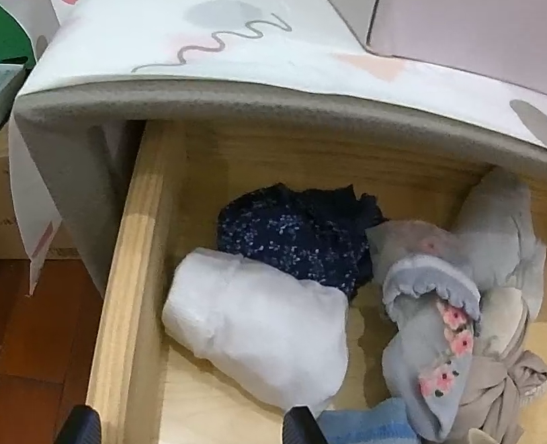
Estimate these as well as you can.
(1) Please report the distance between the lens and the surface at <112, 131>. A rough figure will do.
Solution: 19 cm
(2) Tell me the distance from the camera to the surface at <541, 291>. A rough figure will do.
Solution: 24 cm
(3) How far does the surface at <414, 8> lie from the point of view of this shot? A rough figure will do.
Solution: 15 cm
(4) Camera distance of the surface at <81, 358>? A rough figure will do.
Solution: 52 cm
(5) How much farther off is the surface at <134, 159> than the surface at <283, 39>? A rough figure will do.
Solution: 6 cm
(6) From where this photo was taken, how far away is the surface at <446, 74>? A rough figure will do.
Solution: 16 cm
